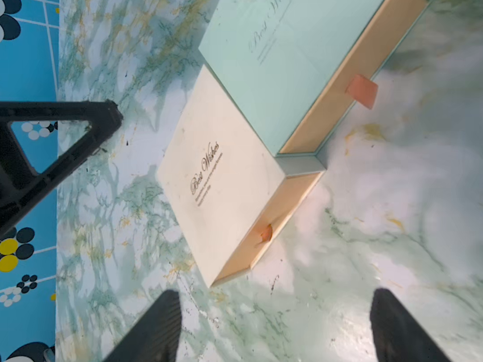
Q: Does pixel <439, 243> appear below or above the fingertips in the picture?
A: above
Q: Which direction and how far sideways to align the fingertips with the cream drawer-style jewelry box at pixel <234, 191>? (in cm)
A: left by 1.9 centimetres
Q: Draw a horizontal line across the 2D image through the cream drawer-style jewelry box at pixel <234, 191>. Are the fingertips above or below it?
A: below
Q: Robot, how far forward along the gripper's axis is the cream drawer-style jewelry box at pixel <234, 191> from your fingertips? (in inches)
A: 2.8 inches
